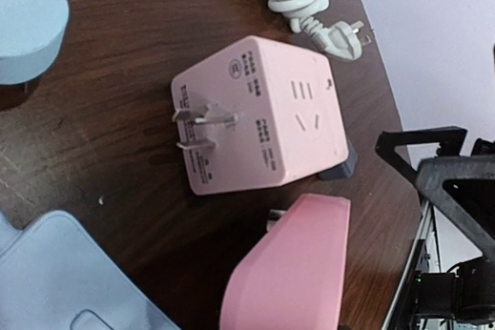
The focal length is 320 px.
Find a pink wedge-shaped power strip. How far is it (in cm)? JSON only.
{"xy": [292, 288], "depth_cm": 7.8}
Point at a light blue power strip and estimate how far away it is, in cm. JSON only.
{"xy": [68, 298], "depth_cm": 7.7}
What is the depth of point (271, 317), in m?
0.075
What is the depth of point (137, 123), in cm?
13.5
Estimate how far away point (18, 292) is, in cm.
6.6
